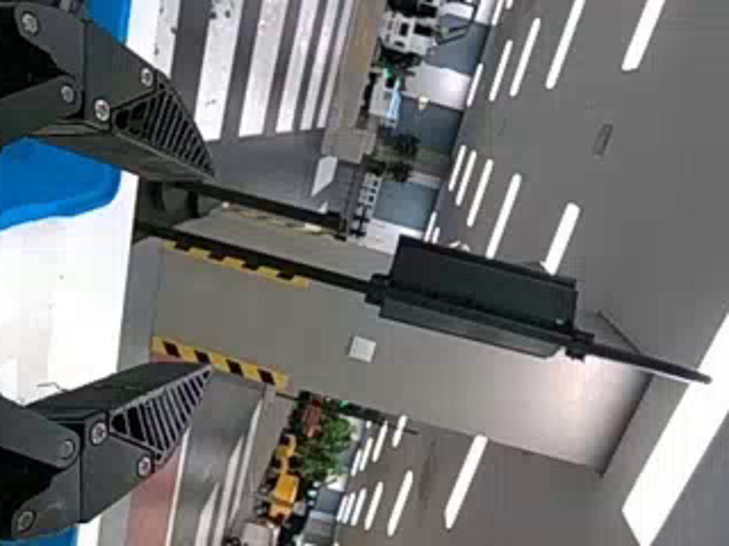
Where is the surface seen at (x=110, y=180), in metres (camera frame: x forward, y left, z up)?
(0.485, 0.247, 0.090)

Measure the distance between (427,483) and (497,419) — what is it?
13.969 ft

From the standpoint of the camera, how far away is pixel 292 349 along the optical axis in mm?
2737

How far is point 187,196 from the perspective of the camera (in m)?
2.800

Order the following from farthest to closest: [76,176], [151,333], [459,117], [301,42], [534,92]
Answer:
[459,117] → [534,92] → [301,42] → [151,333] → [76,176]

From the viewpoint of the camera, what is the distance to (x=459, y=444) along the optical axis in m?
5.677

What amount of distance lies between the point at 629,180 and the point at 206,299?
298.8 centimetres

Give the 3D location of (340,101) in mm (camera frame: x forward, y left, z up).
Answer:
(6984, 332, 2443)

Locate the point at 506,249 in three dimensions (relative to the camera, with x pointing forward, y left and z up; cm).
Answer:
(607.9, -177.1, 29.8)

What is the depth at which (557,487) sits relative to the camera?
325.8 centimetres

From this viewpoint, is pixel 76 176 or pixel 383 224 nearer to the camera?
pixel 76 176

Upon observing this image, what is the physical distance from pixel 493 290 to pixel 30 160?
5.233 ft

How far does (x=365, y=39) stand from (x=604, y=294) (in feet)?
17.396

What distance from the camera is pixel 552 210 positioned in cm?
490.6

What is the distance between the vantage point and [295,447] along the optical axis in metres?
10.092

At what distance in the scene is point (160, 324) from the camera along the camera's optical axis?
9.044 feet

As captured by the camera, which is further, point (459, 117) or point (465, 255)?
point (459, 117)

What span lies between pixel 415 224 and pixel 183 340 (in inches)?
369.03

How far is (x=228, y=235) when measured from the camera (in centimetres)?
275.9

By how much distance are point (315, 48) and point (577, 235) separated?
2.986 metres

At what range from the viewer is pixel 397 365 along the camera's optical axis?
271.1 centimetres

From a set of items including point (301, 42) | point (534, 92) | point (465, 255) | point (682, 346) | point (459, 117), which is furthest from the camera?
point (459, 117)

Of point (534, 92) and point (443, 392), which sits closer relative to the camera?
point (443, 392)
